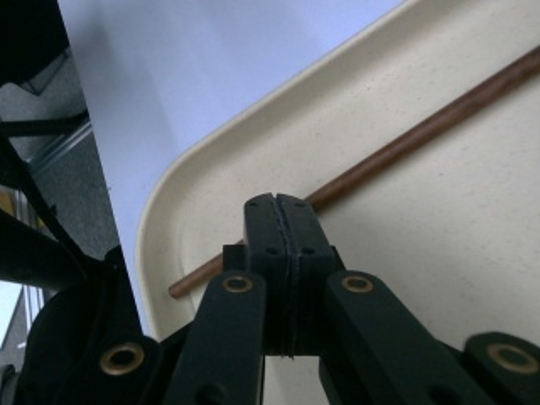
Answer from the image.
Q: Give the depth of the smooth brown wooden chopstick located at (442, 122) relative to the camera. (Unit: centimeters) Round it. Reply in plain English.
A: Measured from the camera, the smooth brown wooden chopstick located at (442, 122) is 11cm away.
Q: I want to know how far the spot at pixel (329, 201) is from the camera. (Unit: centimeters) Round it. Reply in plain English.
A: Looking through the camera, the spot at pixel (329, 201) is about 11cm away.
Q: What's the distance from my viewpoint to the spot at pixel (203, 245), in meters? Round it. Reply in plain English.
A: Measured from the camera, the spot at pixel (203, 245) is 0.13m away.
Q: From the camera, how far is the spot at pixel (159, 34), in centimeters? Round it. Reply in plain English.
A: From the lens, the spot at pixel (159, 34) is about 17cm away.
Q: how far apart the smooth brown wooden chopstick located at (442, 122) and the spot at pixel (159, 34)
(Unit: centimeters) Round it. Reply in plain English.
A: A string stretched from the smooth brown wooden chopstick located at (442, 122) to the spot at pixel (159, 34) would measure 13cm.
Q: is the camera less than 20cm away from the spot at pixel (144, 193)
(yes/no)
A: Yes.
